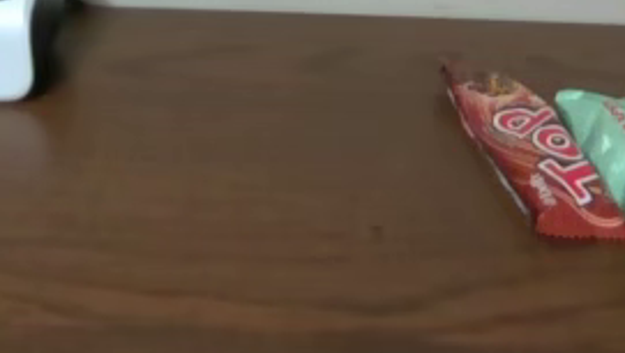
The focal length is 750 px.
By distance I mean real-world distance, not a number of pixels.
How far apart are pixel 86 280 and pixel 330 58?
266 mm

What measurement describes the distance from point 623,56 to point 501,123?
190 millimetres

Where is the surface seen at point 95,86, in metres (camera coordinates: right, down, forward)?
(-0.148, -0.062, 0.505)

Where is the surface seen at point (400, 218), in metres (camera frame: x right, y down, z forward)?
(0.046, 0.021, 0.397)

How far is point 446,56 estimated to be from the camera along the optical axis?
55.5 cm

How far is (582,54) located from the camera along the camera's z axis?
1.861 ft

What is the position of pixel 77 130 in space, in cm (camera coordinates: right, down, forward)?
(-14.5, -2.9, 45.7)

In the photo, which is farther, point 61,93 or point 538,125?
point 61,93

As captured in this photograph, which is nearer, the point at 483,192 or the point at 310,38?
the point at 483,192

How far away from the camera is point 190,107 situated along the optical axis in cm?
48.4

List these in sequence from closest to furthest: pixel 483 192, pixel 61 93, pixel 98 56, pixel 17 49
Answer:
pixel 483 192
pixel 17 49
pixel 61 93
pixel 98 56

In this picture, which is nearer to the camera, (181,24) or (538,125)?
(538,125)

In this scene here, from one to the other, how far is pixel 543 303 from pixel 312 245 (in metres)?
0.111

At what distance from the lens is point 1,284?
0.346 meters

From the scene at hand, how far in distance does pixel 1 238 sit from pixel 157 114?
13.6cm

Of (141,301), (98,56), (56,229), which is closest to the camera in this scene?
(141,301)

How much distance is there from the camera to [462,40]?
58.0 centimetres

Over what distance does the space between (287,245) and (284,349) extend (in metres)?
0.067

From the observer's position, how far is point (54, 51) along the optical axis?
1.788 ft

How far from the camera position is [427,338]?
329 millimetres

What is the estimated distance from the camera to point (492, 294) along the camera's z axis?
0.352m

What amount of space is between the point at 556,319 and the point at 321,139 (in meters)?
0.178

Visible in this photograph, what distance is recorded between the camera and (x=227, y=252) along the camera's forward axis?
371 mm
